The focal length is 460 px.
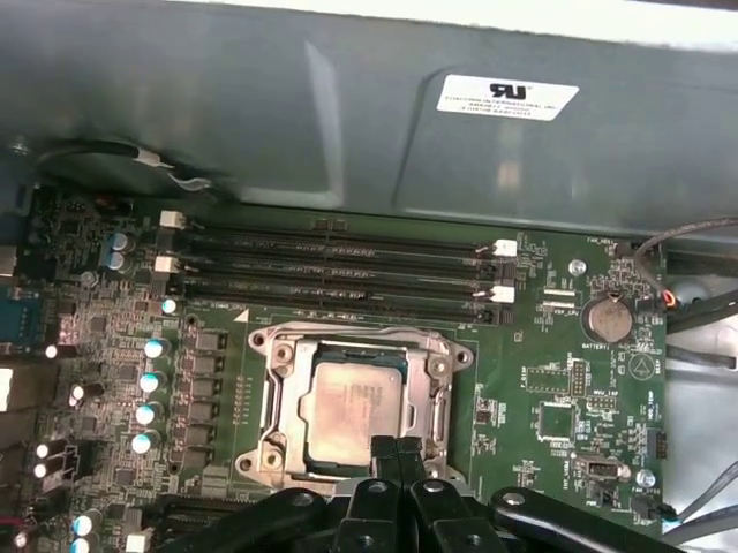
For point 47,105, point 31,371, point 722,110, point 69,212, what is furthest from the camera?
point 69,212

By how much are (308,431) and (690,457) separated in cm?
18.6

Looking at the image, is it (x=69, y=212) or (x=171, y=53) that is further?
(x=69, y=212)

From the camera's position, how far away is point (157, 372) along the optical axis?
20.4 centimetres

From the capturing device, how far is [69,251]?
0.698ft

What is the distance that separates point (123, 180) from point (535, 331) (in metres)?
0.20

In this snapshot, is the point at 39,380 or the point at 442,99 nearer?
the point at 442,99

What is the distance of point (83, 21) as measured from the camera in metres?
0.10

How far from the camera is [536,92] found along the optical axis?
0.346ft

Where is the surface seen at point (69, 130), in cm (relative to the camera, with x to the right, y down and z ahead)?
(-10.1, -5.1, 15.4)

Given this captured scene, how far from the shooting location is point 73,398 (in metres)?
0.20

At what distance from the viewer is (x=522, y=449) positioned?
207 mm

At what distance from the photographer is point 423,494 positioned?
112mm

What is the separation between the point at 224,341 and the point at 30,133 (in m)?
0.11

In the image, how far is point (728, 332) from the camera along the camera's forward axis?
23.2 cm

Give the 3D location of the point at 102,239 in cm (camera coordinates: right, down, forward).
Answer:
(-12.4, -2.0, 21.4)

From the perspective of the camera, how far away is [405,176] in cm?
16.8

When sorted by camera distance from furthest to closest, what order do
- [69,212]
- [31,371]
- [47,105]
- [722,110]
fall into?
[69,212], [31,371], [47,105], [722,110]

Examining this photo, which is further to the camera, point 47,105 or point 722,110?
point 47,105

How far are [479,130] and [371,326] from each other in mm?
108

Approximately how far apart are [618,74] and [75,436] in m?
0.24

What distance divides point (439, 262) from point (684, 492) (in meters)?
0.16

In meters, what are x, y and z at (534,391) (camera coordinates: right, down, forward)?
(0.077, 0.050, 0.210)
